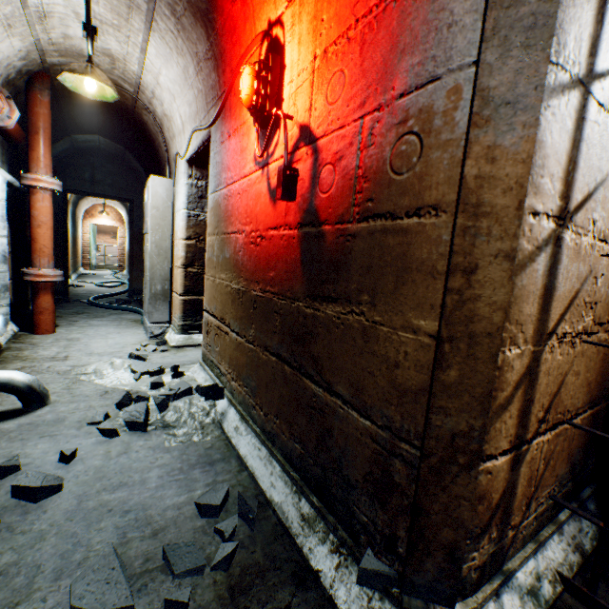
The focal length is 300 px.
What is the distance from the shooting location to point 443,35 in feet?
2.52

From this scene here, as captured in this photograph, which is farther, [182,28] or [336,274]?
[182,28]

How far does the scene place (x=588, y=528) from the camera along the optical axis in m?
1.31

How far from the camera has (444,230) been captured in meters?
0.78

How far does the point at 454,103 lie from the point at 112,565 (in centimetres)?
173

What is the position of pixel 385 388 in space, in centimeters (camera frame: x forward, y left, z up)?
(92, -25, -26)

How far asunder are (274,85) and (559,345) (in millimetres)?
1609

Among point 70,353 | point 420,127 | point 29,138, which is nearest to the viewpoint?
point 420,127

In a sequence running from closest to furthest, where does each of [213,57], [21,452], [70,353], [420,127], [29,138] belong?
[420,127] < [21,452] < [213,57] < [70,353] < [29,138]

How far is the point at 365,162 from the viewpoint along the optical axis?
100 centimetres

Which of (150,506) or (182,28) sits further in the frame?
(182,28)

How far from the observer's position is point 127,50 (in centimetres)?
299

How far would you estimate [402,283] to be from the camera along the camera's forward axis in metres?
0.87

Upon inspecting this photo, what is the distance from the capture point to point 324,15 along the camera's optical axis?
3.88ft

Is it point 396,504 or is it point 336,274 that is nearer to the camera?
point 396,504

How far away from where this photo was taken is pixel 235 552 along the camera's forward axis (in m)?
1.12

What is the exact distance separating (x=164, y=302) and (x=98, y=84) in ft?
7.57

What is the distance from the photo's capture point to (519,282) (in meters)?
0.77

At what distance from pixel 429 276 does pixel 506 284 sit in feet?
0.57

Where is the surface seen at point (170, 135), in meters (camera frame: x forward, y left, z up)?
(3.70, 1.63, 2.05)

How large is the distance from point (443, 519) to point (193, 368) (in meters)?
2.37

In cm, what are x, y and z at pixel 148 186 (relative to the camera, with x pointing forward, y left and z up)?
(368, 188, 142)

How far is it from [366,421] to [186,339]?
3125 millimetres
